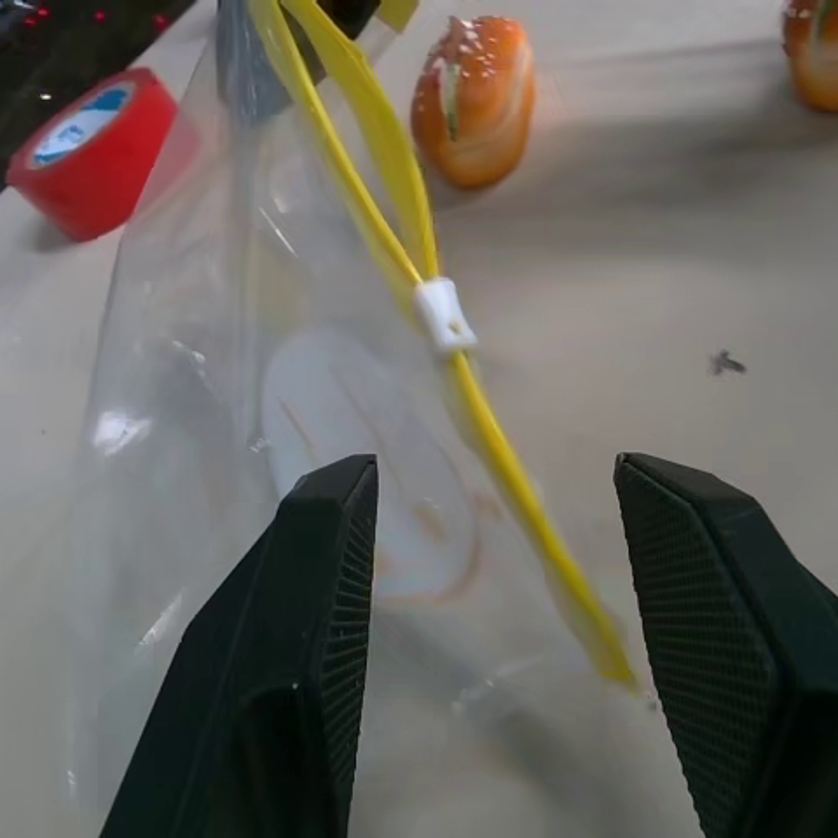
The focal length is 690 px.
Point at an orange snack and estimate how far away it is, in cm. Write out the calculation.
Location: (473, 96)
Edges: (416, 91), (531, 111)
Apparent span = √((531 − 416)² + (111 − 91)²) = 117 px
Real span ≈ 4.2 cm
Depth = focal length × real span / apparent span = 690 × 4.2 / 117 = 24.8 cm
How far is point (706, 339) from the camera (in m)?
0.17
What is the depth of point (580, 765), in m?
0.12
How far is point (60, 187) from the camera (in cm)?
39.3
